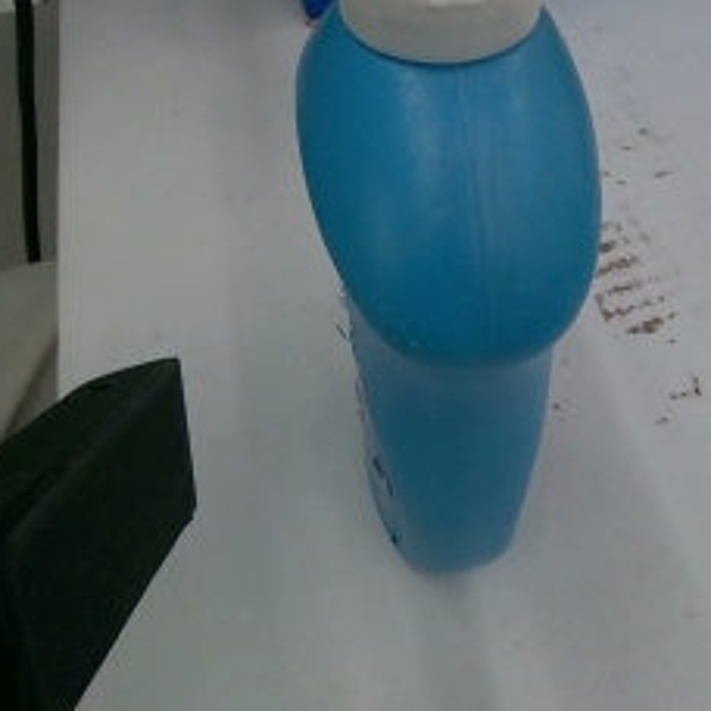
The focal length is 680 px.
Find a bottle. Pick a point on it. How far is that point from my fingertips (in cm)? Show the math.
Where the fingertips would meet: pixel (495, 384), depth: about 11.2 cm
Bottle: pixel (453, 285), depth: about 10.5 cm
Forward = object depth - fingertip depth = 10.5 - 11.2 = -0.7 cm
Right of the fingertips: about -0.7 cm
Down from the fingertips: about -1.6 cm
Distance = sqrt(forward^2 + right^2 + down^2) = sqrt((-0.7)^2 + (-0.7)^2 + (-1.6)^2) = 1.9 cm
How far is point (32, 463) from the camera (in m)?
0.07
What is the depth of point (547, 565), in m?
0.23
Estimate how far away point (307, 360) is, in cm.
27.6
